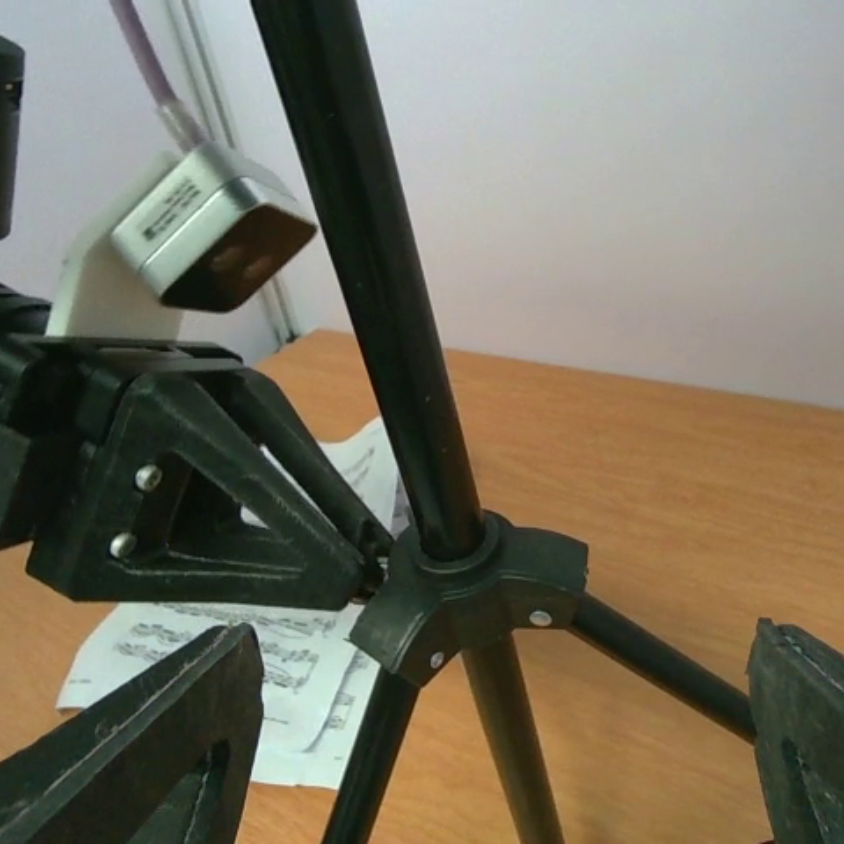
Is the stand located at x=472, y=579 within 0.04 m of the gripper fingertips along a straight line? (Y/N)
N
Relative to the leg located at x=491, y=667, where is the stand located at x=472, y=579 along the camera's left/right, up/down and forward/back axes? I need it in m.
left by 0.005 m; up by 0.031 m; back by 0.021 m
